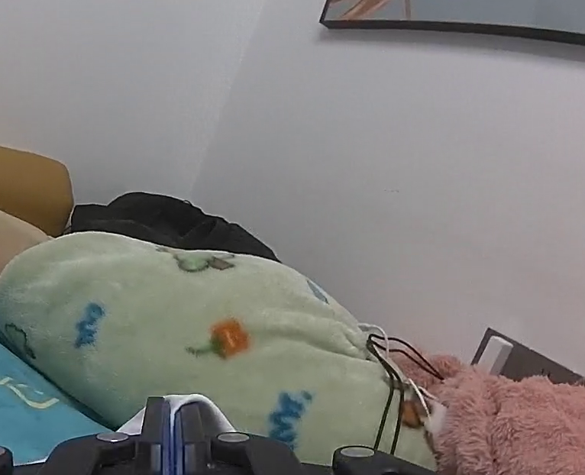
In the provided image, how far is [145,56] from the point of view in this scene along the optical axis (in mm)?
1393

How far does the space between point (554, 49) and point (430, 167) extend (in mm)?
332

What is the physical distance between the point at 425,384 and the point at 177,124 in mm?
1069

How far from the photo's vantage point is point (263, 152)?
1383 mm

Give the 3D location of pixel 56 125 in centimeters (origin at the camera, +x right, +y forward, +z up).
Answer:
(-57.4, 130.8, 28.6)

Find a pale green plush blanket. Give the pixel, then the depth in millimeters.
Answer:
(205, 346), 595 millimeters

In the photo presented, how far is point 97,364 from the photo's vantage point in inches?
23.81

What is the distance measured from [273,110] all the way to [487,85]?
577 mm

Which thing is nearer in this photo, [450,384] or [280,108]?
[450,384]

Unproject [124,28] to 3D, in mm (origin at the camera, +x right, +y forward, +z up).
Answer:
(-406, 1344, 541)

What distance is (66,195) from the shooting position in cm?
129.6

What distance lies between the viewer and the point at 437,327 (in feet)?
3.180

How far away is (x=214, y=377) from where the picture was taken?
1.897 feet

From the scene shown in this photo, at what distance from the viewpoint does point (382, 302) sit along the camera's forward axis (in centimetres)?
106.1

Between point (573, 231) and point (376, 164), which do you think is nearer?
point (573, 231)

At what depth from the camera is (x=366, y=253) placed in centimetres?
111.0

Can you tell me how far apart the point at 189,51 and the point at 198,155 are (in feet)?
0.941

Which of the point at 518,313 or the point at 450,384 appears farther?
the point at 518,313
